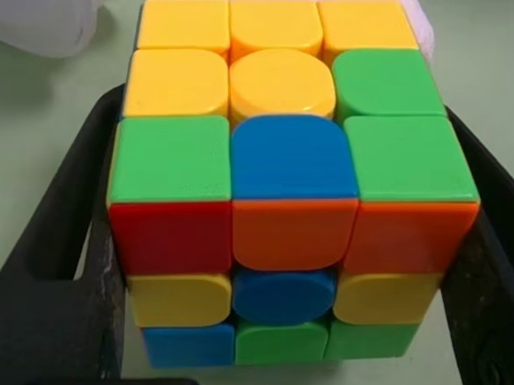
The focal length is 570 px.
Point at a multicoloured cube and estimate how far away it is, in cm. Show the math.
Location: (293, 190)
Opposite edges: (109, 183), (473, 183)
Span in pixels = 473 − 109 = 364 px
Real span ≈ 5.8 cm
Distance from the camera = focal length × real span / span in pixels = 570 × 5.8 / 364 = 9.1 cm
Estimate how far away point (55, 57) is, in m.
0.191
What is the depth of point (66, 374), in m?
0.069
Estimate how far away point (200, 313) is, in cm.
11.3
